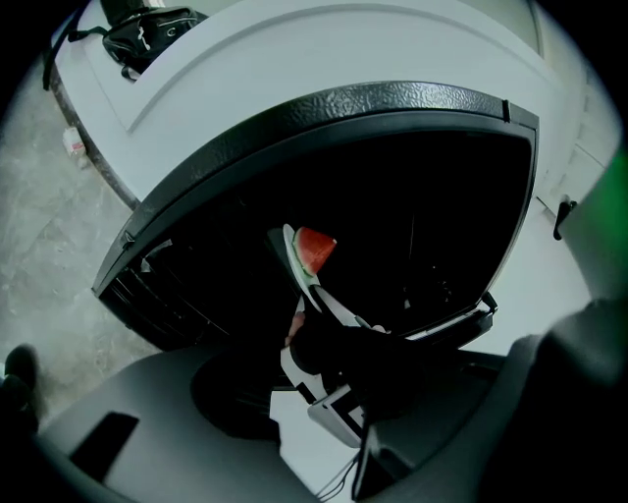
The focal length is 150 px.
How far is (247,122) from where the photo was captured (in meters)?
0.065

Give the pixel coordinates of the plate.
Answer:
(291, 258)

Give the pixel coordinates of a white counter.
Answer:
(295, 70)

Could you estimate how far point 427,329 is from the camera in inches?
9.46

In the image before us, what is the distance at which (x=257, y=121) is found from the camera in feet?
0.213
